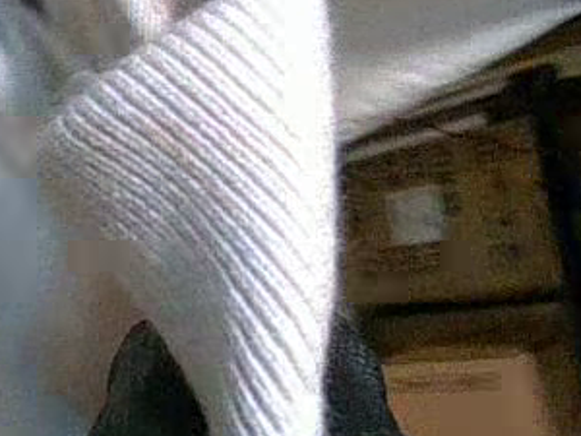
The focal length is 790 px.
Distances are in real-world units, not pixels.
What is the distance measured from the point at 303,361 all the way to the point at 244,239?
0.40 inches

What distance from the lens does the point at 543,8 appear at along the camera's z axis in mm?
577

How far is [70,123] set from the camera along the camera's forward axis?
0.060 m

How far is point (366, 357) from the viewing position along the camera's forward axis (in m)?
0.068

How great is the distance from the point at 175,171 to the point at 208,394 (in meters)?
0.018

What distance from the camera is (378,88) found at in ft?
2.038

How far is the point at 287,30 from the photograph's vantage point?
2.45 inches

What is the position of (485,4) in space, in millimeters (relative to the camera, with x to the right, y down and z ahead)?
(135, -151, 589)

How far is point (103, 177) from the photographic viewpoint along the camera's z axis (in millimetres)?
60

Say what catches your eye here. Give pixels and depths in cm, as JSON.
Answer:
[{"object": "cloth", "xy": [262, 126], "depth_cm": 5.9}]

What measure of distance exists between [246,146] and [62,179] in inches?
0.63

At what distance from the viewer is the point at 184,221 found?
5.9 centimetres

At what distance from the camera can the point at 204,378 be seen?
2.35 inches

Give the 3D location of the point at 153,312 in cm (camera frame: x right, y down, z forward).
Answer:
(-1.1, 0.8, 6.2)
